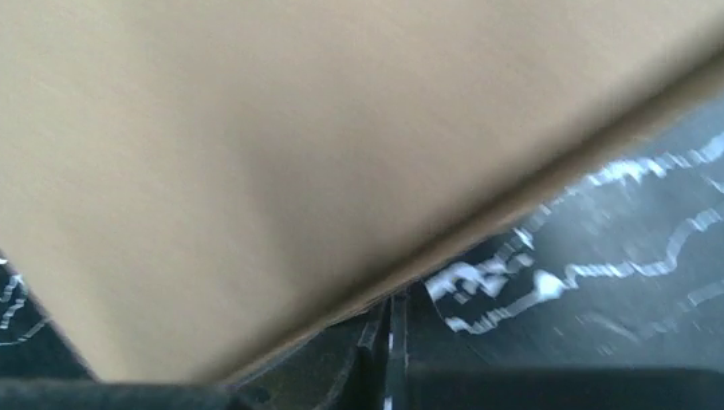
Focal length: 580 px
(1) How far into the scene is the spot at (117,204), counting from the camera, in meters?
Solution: 0.108 m.
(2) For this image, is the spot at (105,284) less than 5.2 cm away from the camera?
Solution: No.
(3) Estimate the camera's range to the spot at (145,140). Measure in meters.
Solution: 0.105 m.
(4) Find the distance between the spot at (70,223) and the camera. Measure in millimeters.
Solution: 111 mm.
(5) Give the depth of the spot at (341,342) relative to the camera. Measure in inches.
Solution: 3.8 in.
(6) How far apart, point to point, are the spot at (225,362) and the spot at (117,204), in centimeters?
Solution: 3.5 cm.
